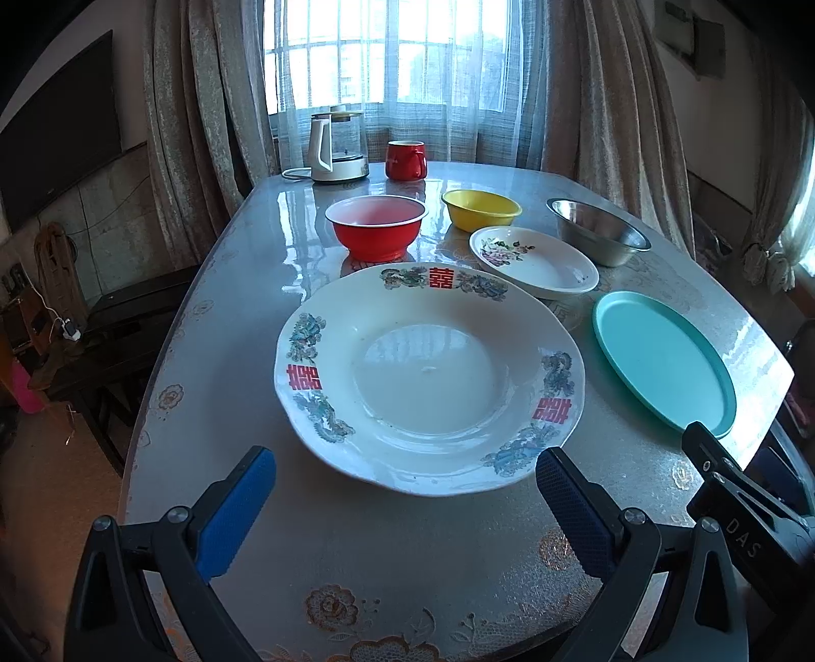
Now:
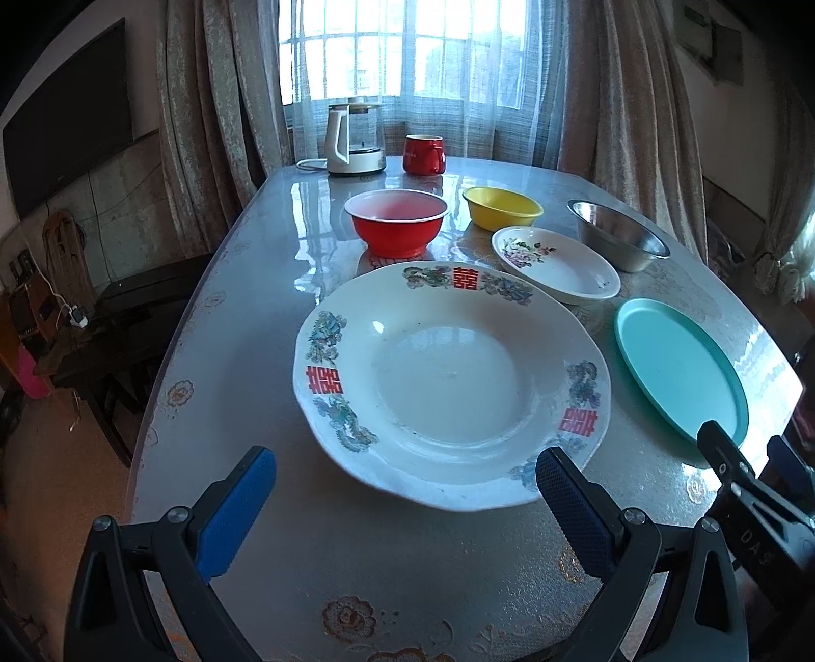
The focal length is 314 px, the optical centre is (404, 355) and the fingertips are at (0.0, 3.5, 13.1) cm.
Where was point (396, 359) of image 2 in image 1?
[373, 356]
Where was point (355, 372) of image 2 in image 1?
[335, 371]
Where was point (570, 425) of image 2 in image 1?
[544, 413]
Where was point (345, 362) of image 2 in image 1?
[324, 361]
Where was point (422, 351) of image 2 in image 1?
[399, 348]
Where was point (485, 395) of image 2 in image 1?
[461, 388]
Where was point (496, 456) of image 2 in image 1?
[472, 445]
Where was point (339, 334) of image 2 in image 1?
[318, 334]
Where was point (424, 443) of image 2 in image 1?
[400, 435]
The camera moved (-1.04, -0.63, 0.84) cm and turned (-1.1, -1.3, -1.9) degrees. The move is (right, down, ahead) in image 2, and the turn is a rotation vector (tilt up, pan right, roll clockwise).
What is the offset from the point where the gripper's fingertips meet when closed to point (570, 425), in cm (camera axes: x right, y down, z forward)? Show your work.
Same point in image 1: (544, 413)
Lens distortion: too large to triangulate
Depth by eye: about 15.6 cm
Right of the camera: about 9.3 cm
Down from the camera: about 4.0 cm
Offset = (right, down, depth) - fingertips = (9.3, 4.0, 15.6) - (0.0, 3.5, 13.1) = (9.3, 0.5, 2.5) cm
Between the fingers? no
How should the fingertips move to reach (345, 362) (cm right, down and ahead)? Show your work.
Same point in image 1: (324, 361)
Lens distortion: small
Corrected for the turn = (324, 361) rotated by (1.1, 1.3, 1.9) degrees = (331, 352)
Disparity in x = 331 - 345 = -14 px
Pixels from centre = 331 - 404 = -73 px
Depth = (focal length * move right - pixels from centre * move ahead) / disparity = (314 * (-1.04) - (-73) * 0.84) / (-14) = (-326.56 - (-61.32)) / (-14) = -265.24 / (-14) = 18.9 cm
Right of the camera = (x - centre x) * depth / focal length = (345 - 404) * 18.9 / 314 = -3.6 cm
Down from the camera = (y - centre y) * depth / focal length = (362 - 355) * 18.9 / 314 = 0.4 cm
Offset = (right, down, depth) - fingertips = (-3.6, 0.4, 18.9) - (0.0, 3.5, 13.1) = (-3.6, -3.1, 5.8) cm
Between the fingers? no
